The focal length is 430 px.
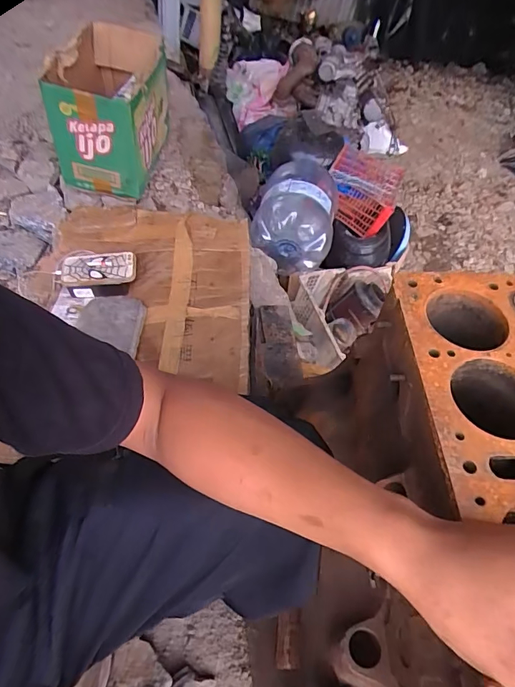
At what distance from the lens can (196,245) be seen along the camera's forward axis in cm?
98.0

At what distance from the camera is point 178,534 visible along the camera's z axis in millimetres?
412

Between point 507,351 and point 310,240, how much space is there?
82.7 centimetres

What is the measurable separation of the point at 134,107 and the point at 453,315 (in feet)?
2.655

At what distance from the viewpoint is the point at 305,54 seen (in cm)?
149.3

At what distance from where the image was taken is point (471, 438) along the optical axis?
1.122ft

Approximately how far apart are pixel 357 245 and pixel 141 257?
0.774 metres

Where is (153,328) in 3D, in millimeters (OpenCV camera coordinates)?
(-218, -32, 898)

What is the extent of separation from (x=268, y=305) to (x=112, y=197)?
47.1cm

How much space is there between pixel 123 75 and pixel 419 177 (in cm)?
194.8

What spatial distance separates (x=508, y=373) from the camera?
1.285ft

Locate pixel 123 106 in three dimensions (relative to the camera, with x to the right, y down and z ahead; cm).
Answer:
(-27.9, -49.4, 89.5)

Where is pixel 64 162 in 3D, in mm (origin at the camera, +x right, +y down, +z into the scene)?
(-454, -426, 1013)

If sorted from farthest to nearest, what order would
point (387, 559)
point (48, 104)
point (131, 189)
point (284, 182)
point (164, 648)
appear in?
1. point (284, 182)
2. point (131, 189)
3. point (48, 104)
4. point (164, 648)
5. point (387, 559)

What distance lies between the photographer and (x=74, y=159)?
97.9 cm

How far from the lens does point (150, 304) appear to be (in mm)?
922

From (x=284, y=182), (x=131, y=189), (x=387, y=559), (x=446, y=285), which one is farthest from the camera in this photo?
(x=284, y=182)

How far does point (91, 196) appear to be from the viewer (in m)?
1.079

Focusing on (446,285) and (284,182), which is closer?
(446,285)

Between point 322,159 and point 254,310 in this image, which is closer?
point 254,310

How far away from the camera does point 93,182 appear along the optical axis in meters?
1.015

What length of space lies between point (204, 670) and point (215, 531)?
39.0 cm

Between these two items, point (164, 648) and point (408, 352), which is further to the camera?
point (164, 648)
